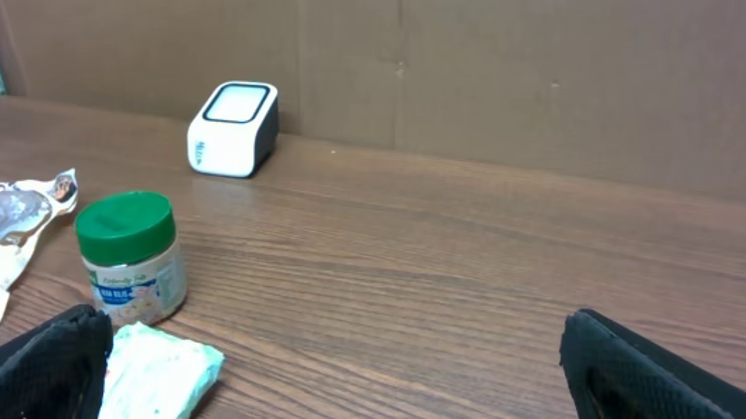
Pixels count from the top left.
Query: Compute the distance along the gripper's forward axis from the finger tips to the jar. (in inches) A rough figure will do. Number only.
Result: 8
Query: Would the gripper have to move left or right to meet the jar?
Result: left
